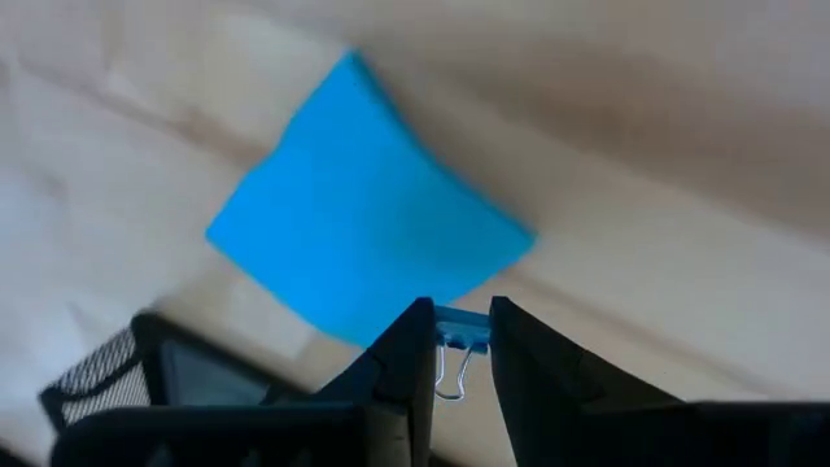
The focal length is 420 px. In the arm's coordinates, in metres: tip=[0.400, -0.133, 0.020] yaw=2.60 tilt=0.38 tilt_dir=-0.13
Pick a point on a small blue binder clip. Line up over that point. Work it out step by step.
Small blue binder clip: pixel (461, 332)
Going straight down, the gripper lands at: (457, 311)
Error right in the picture ≈ 0.003 m
Error up in the picture ≈ 0.001 m
Picture right, in the arm's axes = (cos(yaw), sin(yaw)) = (cos(2.60), sin(2.60)) = (-0.857, 0.516)
Picture up, in the arm's axes = (-sin(yaw), cos(yaw)) = (-0.516, -0.857)
Move = error right × picture right + error up × picture up = 0.003 × (-0.857, 0.516) + 0.001 × (-0.516, -0.857) = (-0.003, 0.001) m
New position = tip + move = (0.400, -0.133) + (-0.003, 0.001) = (0.397, -0.132) m
Length of the move = √((-0.003)² + 0.001²) = 0.003 m
Lined up already (within 0.02 m)? 0.003 < 0.02, so yes
